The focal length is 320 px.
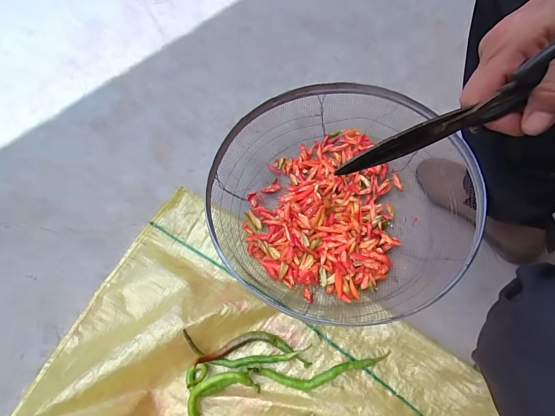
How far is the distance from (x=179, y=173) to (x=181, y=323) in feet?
1.066

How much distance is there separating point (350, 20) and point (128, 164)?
0.719m

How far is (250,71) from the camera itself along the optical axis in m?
0.830

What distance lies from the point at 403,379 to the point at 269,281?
0.866 feet

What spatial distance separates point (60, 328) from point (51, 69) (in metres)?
0.688

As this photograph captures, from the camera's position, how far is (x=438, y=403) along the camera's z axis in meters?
0.484

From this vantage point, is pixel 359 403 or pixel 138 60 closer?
pixel 359 403

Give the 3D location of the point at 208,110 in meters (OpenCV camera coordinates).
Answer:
(-0.166, -0.235, 0.778)

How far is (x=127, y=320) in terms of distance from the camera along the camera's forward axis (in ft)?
1.817

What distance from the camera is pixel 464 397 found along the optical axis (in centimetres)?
47.2

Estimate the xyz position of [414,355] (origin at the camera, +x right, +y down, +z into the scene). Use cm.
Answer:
(21.7, 23.3, 51.0)

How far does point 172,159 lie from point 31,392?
0.485m

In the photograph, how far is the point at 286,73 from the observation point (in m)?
0.841

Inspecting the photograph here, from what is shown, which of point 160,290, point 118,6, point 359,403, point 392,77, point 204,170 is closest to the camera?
point 359,403

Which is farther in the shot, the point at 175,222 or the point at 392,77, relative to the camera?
the point at 392,77

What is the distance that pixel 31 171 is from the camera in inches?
28.60

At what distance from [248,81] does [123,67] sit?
0.362m

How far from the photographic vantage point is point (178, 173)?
0.703 meters

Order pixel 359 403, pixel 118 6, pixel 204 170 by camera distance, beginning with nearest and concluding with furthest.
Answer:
pixel 359 403 → pixel 204 170 → pixel 118 6

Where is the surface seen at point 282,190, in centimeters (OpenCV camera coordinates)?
(1.0, -3.6, 65.7)

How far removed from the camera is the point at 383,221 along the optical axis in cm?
61.0

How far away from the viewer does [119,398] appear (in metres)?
0.493

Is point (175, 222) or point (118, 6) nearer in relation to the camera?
point (175, 222)
